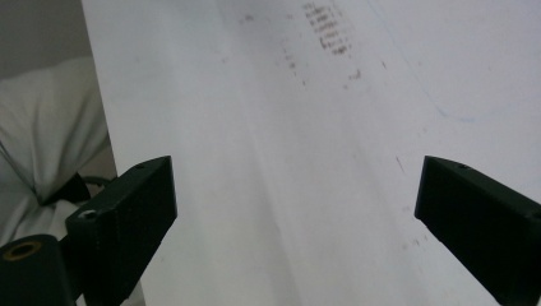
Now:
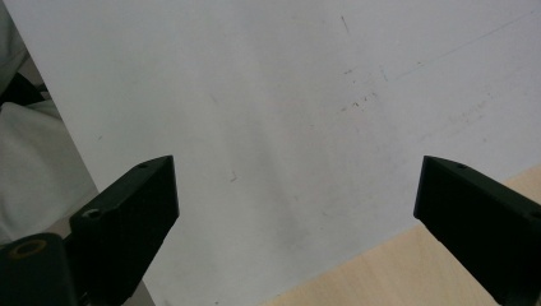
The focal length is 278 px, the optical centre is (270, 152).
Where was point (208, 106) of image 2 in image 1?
[270, 234]
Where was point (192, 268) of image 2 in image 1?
out of view
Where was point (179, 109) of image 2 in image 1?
[242, 234]
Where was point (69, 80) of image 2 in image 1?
hidden
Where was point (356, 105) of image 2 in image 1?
[416, 243]
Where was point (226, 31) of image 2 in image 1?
[292, 164]
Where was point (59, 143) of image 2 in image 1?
hidden
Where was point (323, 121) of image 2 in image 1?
[384, 258]
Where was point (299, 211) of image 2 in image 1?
out of view
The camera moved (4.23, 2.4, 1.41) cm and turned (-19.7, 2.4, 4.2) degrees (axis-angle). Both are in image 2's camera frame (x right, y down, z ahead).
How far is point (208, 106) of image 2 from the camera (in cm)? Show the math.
In image 1: (270, 234)
Lens distortion: small
With the camera's turn undone = (270, 234) rotated by (19.7, -2.4, -4.2) degrees = (261, 136)
Shift in x = 261 - 208 = 53 px
Pixels from centre = 261 - 270 = -9 px
Depth = (focal length × move right - pixels from centre × move ahead) / shift = (278 × 4.23 - (-9) × 1.41) / 53 = (1175.94 - (-12.69)) / 53 = 1188.63 / 53 = 22.4 cm
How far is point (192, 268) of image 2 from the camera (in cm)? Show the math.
In image 1: out of view, so can't triangulate
Estimated depth ≈ 22.4 cm
